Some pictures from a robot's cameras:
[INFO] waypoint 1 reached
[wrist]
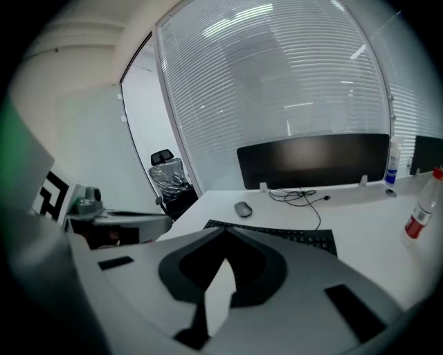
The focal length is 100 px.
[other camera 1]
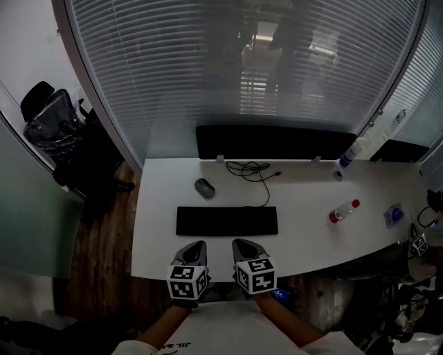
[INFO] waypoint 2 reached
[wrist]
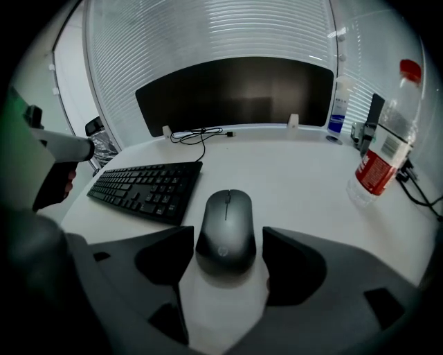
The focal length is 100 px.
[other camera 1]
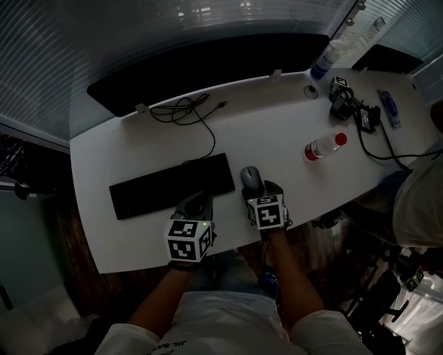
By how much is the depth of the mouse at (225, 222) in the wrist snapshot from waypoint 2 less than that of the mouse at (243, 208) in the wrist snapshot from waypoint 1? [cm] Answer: 34.8 centimeters
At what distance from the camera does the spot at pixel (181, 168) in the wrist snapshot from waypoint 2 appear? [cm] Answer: 19.6 centimeters
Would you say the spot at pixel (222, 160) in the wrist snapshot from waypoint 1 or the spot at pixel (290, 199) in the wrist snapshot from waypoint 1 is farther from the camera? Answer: the spot at pixel (222, 160) in the wrist snapshot from waypoint 1
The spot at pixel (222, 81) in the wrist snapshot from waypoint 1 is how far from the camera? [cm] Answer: 42.5 centimeters
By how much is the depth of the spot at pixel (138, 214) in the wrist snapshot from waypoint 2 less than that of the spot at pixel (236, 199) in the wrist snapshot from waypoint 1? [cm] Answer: 42.3 centimeters
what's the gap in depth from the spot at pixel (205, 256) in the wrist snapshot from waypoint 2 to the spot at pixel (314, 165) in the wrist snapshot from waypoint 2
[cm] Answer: 10.6 centimeters
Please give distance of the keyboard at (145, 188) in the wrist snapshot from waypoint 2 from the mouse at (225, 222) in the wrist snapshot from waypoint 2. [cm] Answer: 17.0 centimeters
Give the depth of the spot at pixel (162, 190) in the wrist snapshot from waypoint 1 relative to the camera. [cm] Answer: 139.0 centimeters
